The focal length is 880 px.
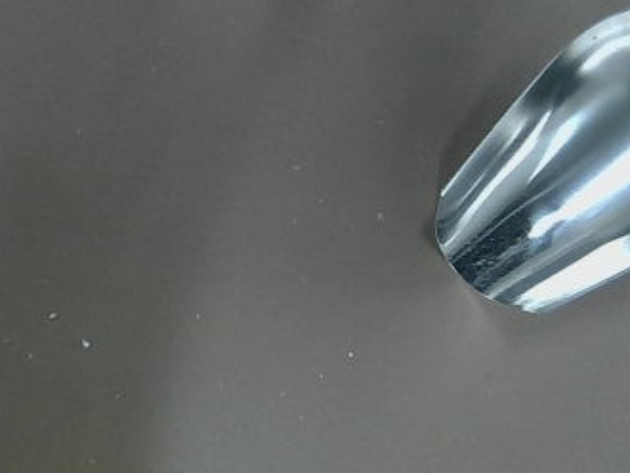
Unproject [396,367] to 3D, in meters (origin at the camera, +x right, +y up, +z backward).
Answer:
(0.036, -0.058, -0.397)

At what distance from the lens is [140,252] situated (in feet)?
1.278

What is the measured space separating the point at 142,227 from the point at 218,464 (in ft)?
0.362

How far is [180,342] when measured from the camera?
390 millimetres

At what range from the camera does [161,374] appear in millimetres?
389

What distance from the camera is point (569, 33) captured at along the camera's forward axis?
0.407 m

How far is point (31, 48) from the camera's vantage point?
1.273 feet

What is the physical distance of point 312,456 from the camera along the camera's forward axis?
1.289 ft

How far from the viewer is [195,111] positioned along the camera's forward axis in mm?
393

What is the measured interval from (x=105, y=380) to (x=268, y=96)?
146 millimetres

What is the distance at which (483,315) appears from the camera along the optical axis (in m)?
0.400

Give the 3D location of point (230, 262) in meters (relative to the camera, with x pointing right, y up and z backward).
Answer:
(-0.038, -0.012, -0.392)

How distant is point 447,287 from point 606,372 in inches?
3.17

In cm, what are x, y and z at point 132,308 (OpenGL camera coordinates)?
(-8.1, -3.2, -38.9)

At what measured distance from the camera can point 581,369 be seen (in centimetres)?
40.2

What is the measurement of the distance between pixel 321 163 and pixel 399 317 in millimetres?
78

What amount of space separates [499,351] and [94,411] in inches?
7.16
